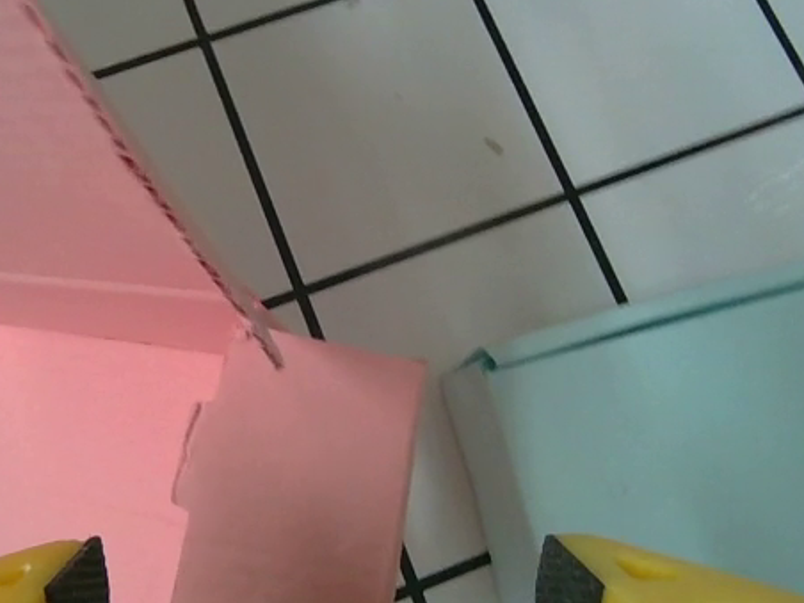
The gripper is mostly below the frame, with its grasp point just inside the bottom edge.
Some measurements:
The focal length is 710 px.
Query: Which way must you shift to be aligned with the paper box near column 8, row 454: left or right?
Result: Left.
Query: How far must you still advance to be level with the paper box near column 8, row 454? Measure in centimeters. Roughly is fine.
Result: 11cm.
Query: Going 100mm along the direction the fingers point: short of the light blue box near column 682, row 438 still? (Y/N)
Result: N.
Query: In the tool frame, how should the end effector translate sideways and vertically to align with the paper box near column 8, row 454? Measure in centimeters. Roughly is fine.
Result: 10cm left; 6cm down.
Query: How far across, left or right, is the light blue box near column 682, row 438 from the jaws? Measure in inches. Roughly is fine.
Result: 4in right.
